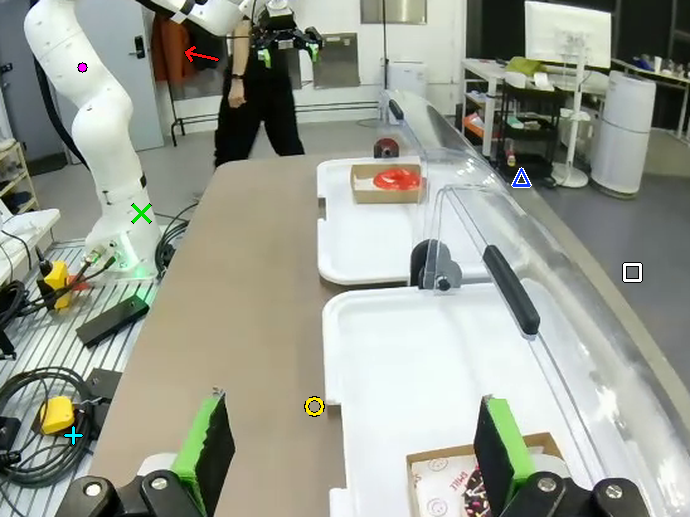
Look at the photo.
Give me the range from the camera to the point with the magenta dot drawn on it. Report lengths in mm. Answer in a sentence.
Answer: Along the camera's viewing axis, the point with the magenta dot drawn on it is 730 millimetres out.
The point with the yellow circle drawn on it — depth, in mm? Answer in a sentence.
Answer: The camera is separated from the point with the yellow circle drawn on it by 470 millimetres.
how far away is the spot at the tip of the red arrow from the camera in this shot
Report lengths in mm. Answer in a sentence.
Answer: In camera coordinates, the spot at the tip of the red arrow has a depth of 3653 millimetres.
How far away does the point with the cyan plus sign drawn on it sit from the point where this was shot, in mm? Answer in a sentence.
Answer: The point with the cyan plus sign drawn on it sits 566 millimetres from the camera.
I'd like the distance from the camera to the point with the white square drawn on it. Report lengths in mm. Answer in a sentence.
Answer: In this image, the depth of the point with the white square drawn on it is roughly 2135 millimetres.
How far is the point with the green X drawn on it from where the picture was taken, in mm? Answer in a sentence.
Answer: Measured from the camera, the point with the green X drawn on it is 933 millimetres away.
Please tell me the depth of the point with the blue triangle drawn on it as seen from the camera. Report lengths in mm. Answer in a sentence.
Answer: The distance between the lens and the point with the blue triangle drawn on it is 3053 millimetres.
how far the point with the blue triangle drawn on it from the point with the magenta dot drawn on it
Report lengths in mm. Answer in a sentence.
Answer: The segment joining the point with the blue triangle drawn on it and the point with the magenta dot drawn on it has a length of 2923 millimetres.
